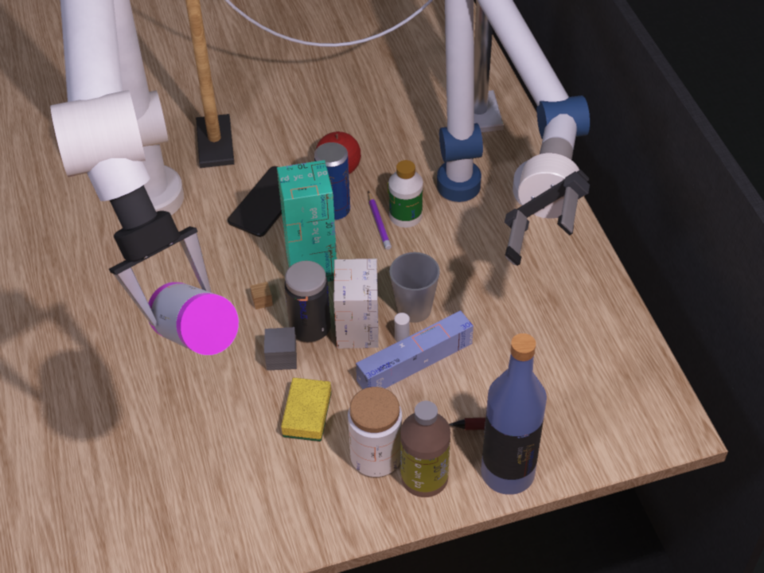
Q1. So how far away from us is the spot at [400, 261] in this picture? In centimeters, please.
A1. The distance between the camera and the spot at [400, 261] comes out to 193cm.

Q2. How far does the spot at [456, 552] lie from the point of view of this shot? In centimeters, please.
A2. The camera is separated from the spot at [456, 552] by 250cm.

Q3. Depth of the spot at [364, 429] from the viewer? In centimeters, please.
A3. Along the camera's viewing axis, the spot at [364, 429] is 170cm out.

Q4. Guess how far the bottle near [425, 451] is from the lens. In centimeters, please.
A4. The picture puts the bottle near [425, 451] at a depth of 168cm.

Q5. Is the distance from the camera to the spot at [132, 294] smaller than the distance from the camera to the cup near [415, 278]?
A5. Yes

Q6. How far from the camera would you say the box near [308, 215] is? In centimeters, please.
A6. Measured from the camera, the box near [308, 215] is 189cm away.

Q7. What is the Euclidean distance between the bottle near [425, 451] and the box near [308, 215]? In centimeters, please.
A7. The segment joining the bottle near [425, 451] and the box near [308, 215] has a length of 42cm.

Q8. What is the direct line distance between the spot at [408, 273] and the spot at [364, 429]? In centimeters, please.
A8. As the crow flies, the spot at [408, 273] to the spot at [364, 429] is 34cm.

